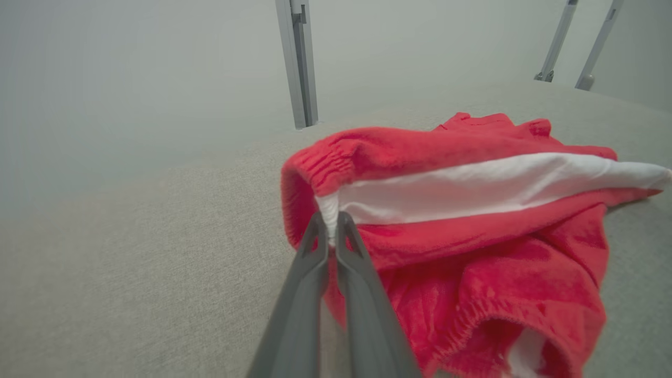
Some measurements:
Give the 3D distance separating the point at (65, 118) and the point at (135, 232). Roughly is fine.
about 17 inches

Give me the range from the camera to the point at (65, 118). Roughly is fine.
about 17 inches

How far into the scene is the point at (154, 45), counting from the camera? Roughly is fine.
about 18 inches

Am I right that the point at (588, 178) is closer to the camera than the point at (60, 65), or not? Answer yes or no.
yes

The point at (564, 237) or the point at (165, 216), farther from camera?
the point at (165, 216)

